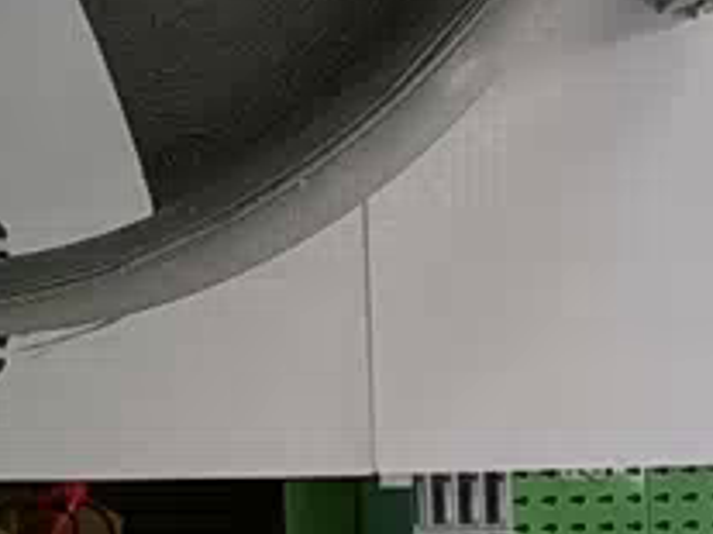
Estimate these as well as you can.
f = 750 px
**Question:** Which of the two, the spot at pixel x=566, y=53 or the wheel at x=260, y=229, is further from the camera?
[A] the spot at pixel x=566, y=53
[B] the wheel at x=260, y=229
**Answer:** A

**Question:** Quick one: depth of the spot at pixel x=339, y=311?
[A] 1540 mm
[B] 841 mm
[C] 459 mm
[D] 2821 mm
**Answer:** C

**Question:** Of the spot at pixel x=535, y=521 and the spot at pixel x=225, y=442, which lies nearer to the camera?
[A] the spot at pixel x=225, y=442
[B] the spot at pixel x=535, y=521
**Answer:** A

